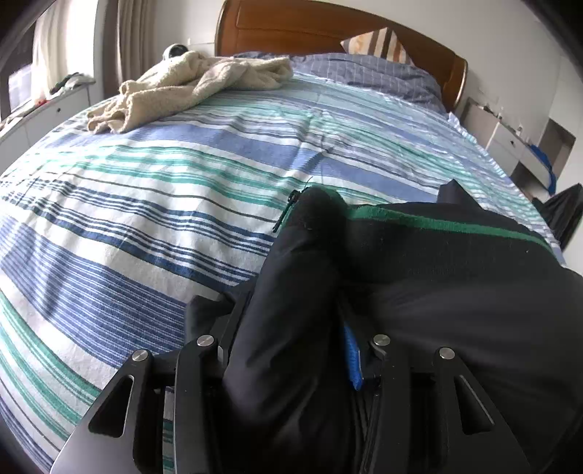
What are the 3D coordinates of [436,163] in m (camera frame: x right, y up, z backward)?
(0.275, 0.147, -0.340)

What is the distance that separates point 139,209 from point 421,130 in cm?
70.4

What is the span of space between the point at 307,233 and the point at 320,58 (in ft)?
4.69

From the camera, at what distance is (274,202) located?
0.554 ft

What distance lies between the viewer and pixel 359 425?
55 mm

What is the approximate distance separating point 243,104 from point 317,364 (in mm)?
406

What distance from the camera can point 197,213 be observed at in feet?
0.47

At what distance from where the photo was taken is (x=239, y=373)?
6.3 centimetres

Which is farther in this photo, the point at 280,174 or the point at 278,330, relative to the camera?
the point at 280,174

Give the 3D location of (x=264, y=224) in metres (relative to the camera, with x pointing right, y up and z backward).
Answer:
(-0.016, 0.012, -0.152)

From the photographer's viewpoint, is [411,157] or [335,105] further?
[335,105]

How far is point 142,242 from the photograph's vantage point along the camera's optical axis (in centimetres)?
12.0

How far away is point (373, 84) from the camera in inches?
35.78

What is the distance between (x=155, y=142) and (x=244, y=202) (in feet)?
0.48

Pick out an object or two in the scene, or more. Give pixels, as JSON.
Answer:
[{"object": "beige curtains", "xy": [120, 39]}]

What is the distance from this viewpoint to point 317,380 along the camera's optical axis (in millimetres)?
69

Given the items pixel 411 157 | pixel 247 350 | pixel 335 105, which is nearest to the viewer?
pixel 247 350

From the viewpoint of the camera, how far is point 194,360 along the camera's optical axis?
2.50 inches
